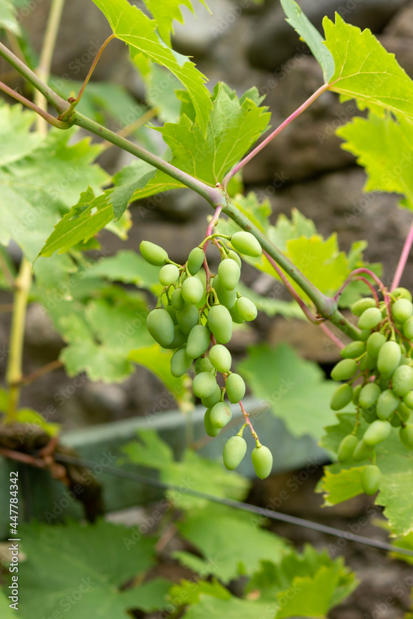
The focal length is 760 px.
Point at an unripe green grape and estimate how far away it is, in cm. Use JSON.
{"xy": [160, 326], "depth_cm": 30.7}
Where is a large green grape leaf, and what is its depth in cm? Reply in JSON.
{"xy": [218, 140], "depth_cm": 34.5}
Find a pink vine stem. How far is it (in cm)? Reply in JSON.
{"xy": [273, 134], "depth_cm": 34.9}
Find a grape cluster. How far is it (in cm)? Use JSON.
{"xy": [207, 332], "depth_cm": 30.6}
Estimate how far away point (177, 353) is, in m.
0.315
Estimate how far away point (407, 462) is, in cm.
40.2
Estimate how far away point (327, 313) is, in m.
0.361
